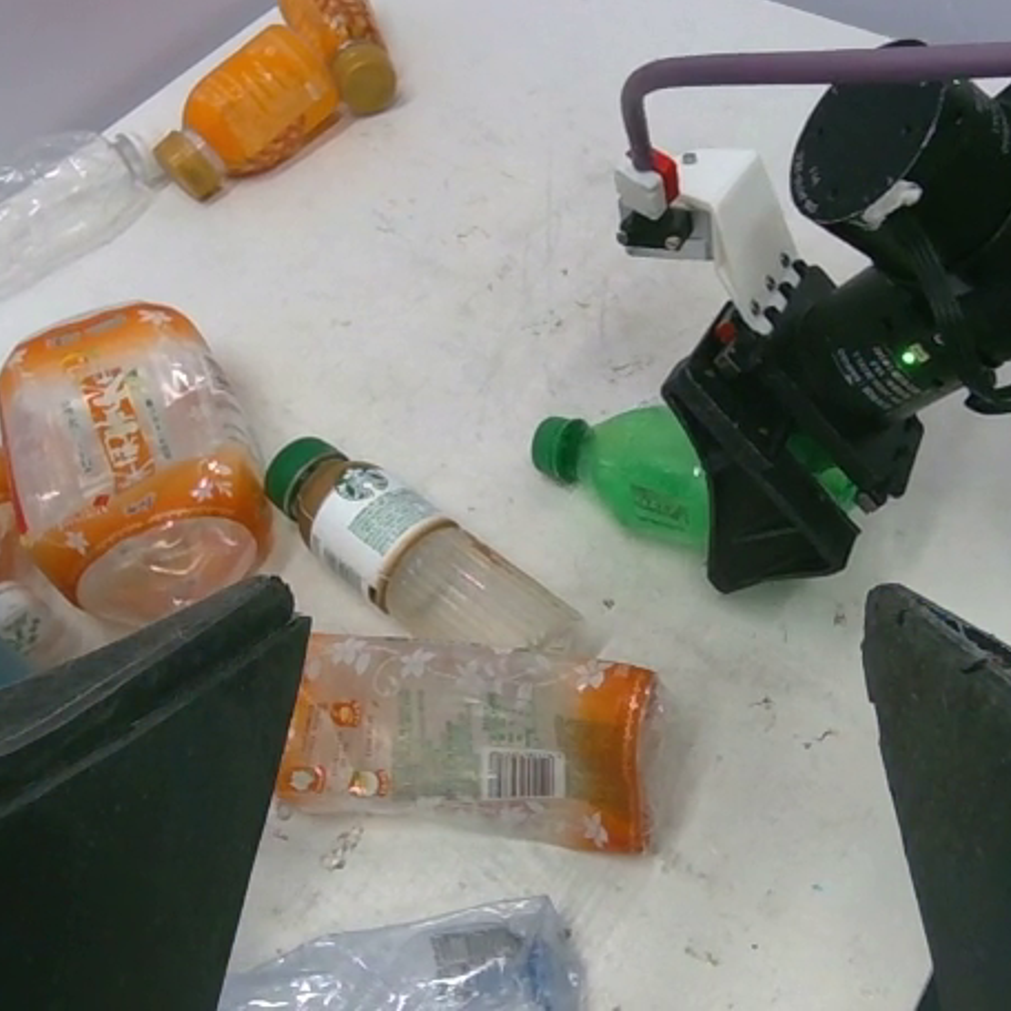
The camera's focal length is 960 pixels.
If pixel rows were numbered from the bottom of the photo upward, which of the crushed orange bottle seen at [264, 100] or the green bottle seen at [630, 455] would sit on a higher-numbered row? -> the crushed orange bottle
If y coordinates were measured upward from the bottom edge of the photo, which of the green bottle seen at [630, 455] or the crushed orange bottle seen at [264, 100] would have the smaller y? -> the green bottle
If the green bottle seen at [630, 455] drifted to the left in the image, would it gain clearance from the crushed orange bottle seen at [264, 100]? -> no
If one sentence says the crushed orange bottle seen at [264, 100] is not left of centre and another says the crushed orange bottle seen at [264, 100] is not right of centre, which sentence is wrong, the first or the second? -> the first
